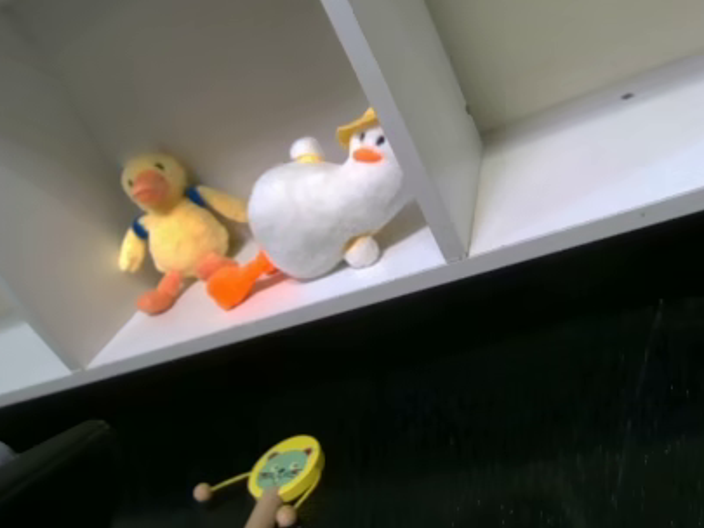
**What is the distance between the point at (26, 40) and the point at (524, 138), measured point to point?
[a] 22.2cm
[b] 41.3cm
[c] 11.9cm**
[b] 41.3cm

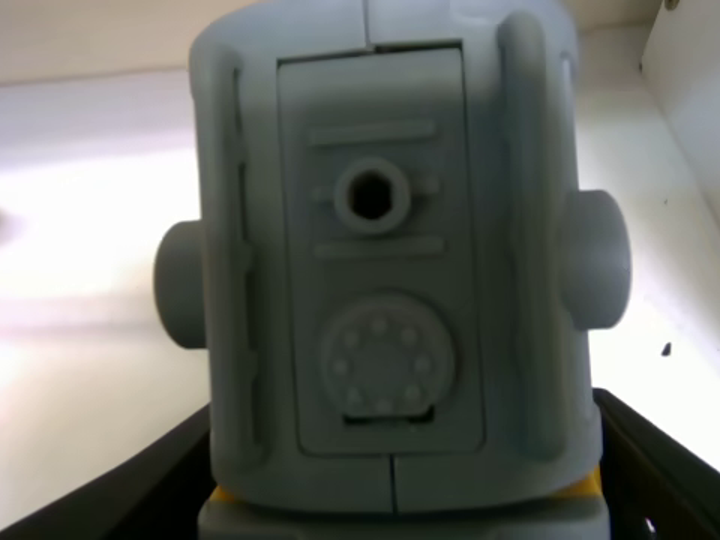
**What is the distance between the point at (291, 138) and the point at (644, 135), measured point to point?
[a] 3.4cm
[b] 7.2cm
[c] 31.7cm
[d] 15.1cm**
[d] 15.1cm

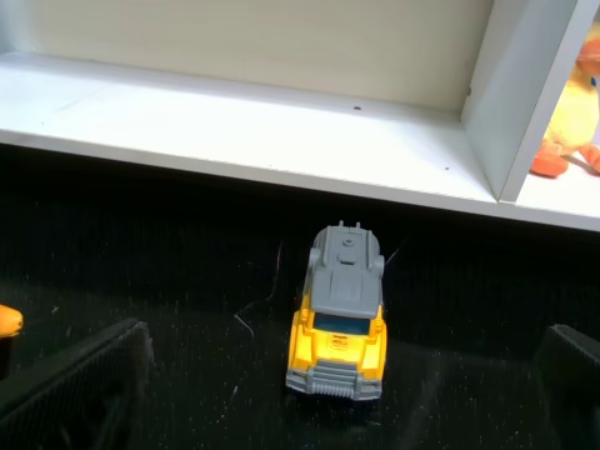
**What is the distance between the point at (104, 321) and the point at (115, 220), measured point to point?
[a] 8.7cm
[b] 12.7cm
[c] 6.0cm
[d] 18.4cm**
[b] 12.7cm

